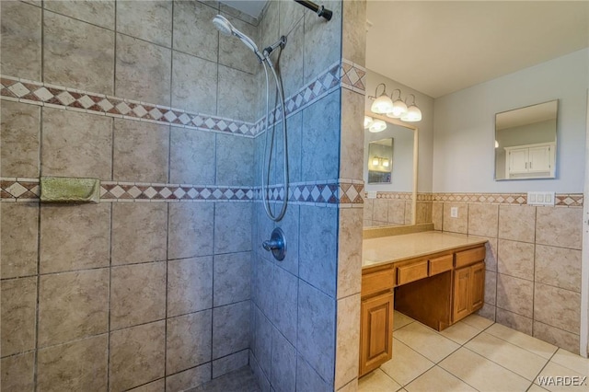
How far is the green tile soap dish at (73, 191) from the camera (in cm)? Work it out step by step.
Endpoints: (40, 189), (100, 189)
Actual span ≈ 28.5 cm
Span in the image = 100 − 40 = 60 px
Focal length ≈ 220 px
Depth = focal length × actual span ÷ span in the image = 220 × 28.5 ÷ 60 = 104.5 cm
